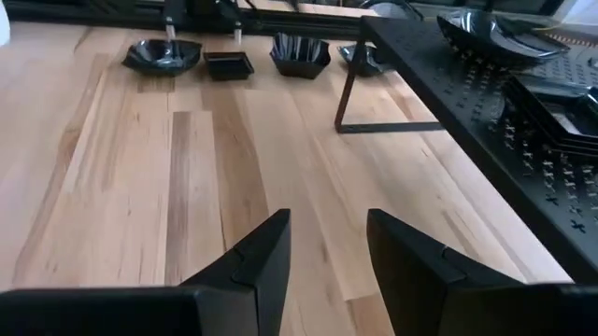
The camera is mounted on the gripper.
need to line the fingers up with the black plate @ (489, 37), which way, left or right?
right
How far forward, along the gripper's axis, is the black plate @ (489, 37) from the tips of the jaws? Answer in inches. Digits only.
7.0
